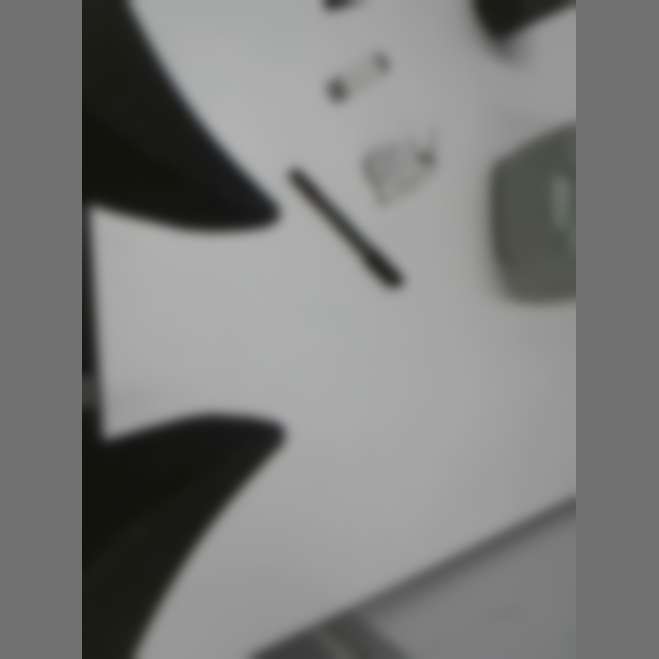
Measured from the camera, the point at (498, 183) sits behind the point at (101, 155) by 45.9 centimetres.
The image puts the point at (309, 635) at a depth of 43.0 centimetres.
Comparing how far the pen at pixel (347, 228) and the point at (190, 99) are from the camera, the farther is the pen at pixel (347, 228).
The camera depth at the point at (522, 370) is 57.3 centimetres.
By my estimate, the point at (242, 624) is 36.9 centimetres from the camera.
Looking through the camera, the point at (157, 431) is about 11.0 centimetres away.
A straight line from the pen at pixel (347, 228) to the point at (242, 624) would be 30.8 centimetres long.
